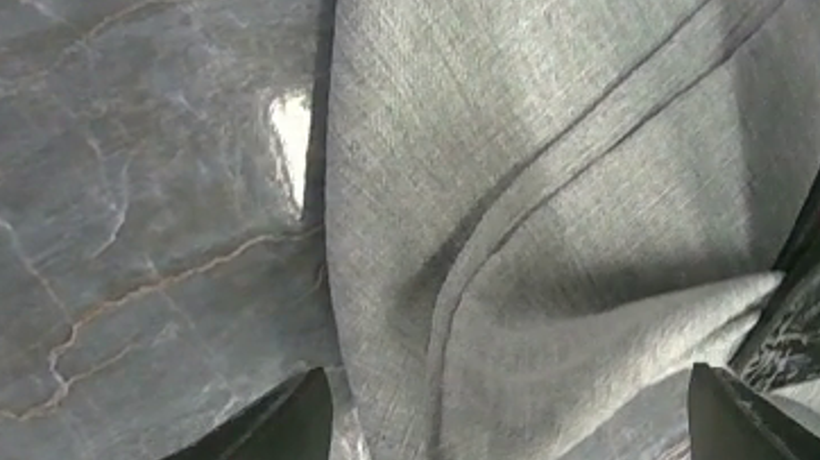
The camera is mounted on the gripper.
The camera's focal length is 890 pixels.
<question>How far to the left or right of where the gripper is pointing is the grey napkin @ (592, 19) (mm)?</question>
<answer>20 right</answer>
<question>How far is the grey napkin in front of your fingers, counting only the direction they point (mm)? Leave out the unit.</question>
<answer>111</answer>
